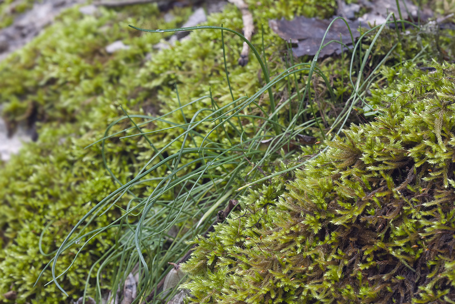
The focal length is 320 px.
How far away does the surface at (95, 49) sit from the point where this was shot? Tell me briefly.
Maybe 32.6 centimeters.
Depth to the grey rock at (192, 22), please. Tell me briefly.
Roughly 31.2 centimeters.
The surface at (443, 245) nearer to the lens than the piece of bark at (315, 34)?
Yes
What's the length of the vector from the grey rock at (192, 22) to the surface at (443, 245)? Tell me briefly.
Approximately 27.2 centimeters.
